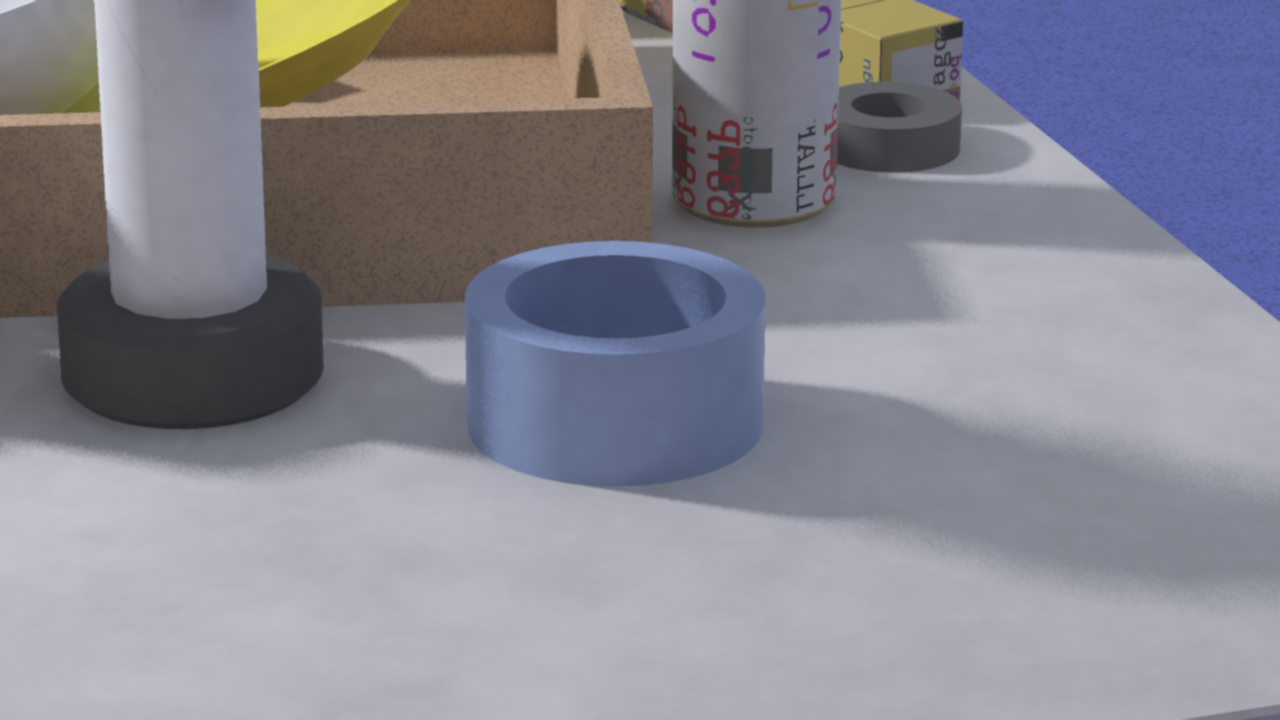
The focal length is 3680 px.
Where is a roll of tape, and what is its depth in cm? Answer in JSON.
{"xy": [611, 383], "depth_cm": 121.7}
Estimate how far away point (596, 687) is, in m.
1.101
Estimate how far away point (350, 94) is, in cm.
159.2
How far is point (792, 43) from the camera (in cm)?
142.3
